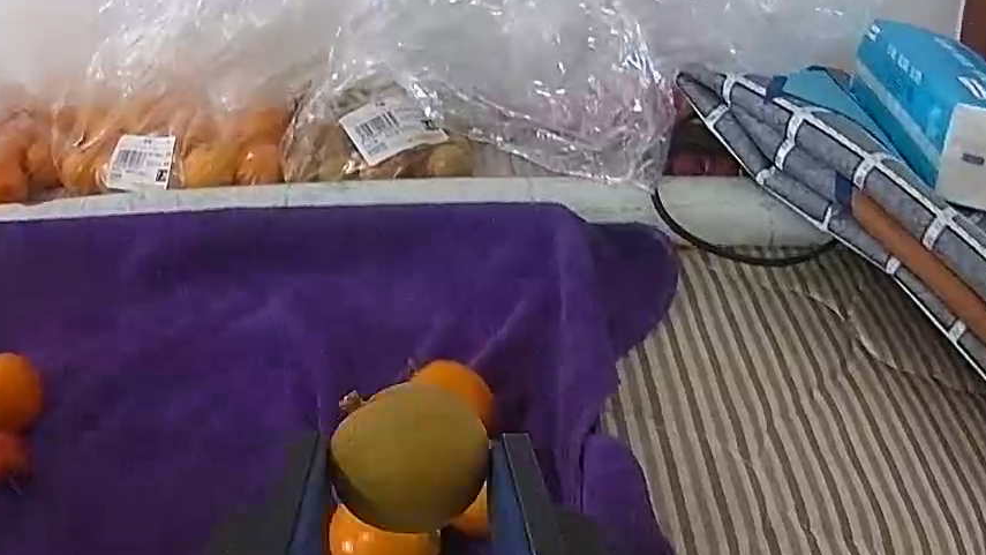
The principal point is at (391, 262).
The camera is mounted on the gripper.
**Question:** Provide the 3D position vector of the tissue pack in the camera's frame, axes x right, y down, z forward, in m.
**Answer:** (0.288, -0.066, 0.267)

